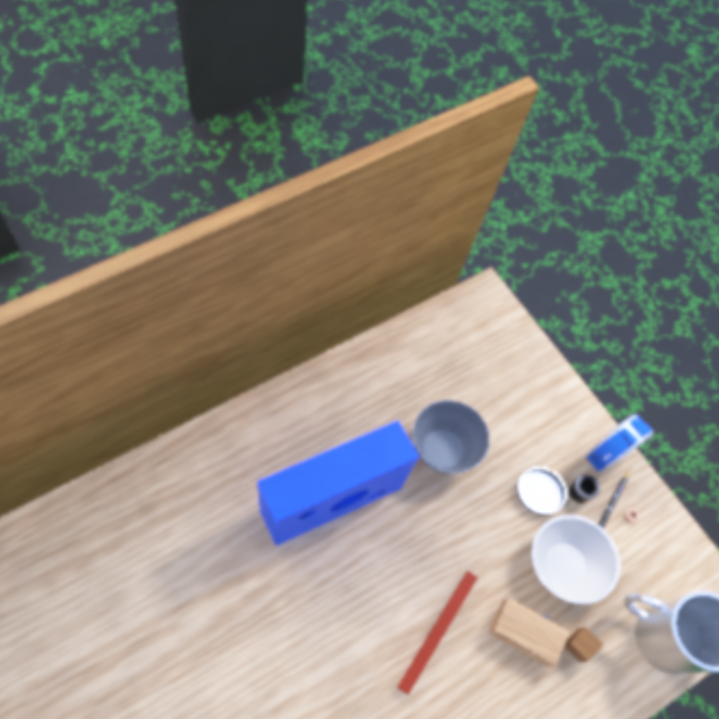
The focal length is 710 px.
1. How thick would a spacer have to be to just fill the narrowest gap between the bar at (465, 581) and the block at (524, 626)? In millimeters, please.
40 millimeters.
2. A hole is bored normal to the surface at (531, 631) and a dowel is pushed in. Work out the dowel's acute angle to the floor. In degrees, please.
90°.
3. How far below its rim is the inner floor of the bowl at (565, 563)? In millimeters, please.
34 millimeters.
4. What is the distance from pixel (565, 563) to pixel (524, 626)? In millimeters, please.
111 millimeters.
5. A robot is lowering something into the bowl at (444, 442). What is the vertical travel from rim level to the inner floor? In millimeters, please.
48 millimeters.
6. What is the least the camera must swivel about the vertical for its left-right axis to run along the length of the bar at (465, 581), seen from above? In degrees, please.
57°.
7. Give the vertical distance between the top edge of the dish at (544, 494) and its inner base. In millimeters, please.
11 millimeters.
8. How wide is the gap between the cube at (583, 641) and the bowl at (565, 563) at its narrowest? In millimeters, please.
27 millimeters.
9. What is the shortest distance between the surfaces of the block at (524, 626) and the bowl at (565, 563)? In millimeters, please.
30 millimeters.
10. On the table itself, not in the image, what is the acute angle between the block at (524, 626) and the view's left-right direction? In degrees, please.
28°.
